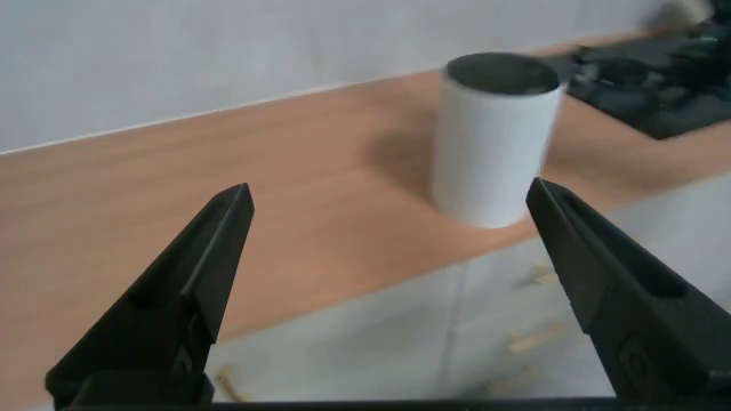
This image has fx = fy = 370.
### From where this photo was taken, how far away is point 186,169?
670 millimetres.

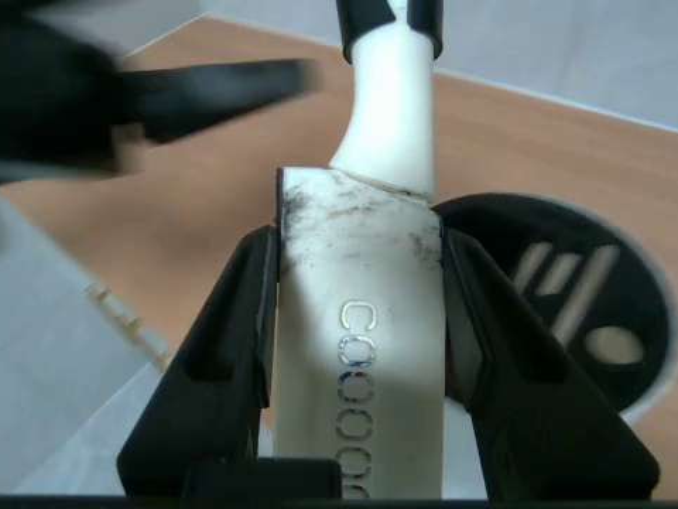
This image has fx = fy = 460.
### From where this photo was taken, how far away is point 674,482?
345 millimetres.

